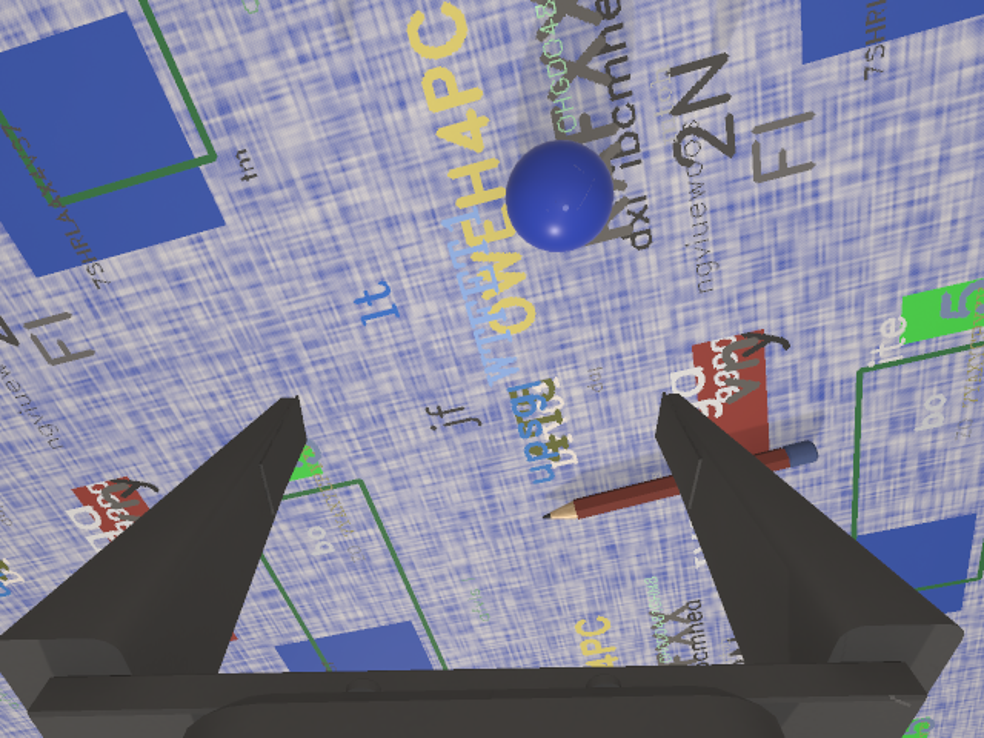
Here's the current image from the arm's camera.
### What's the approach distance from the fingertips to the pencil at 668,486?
45mm.

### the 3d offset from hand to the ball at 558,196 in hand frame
23mm to the right, 57mm up, 26mm forward.

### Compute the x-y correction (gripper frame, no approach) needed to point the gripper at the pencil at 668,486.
78mm to the right, 67mm down.

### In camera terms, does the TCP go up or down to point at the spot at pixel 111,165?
Up.

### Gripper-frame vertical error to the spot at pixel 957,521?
95mm down.

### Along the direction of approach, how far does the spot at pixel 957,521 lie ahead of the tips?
50mm.

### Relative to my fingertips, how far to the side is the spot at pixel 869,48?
120mm to the right.

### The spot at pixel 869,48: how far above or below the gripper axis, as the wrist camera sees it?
94mm up.

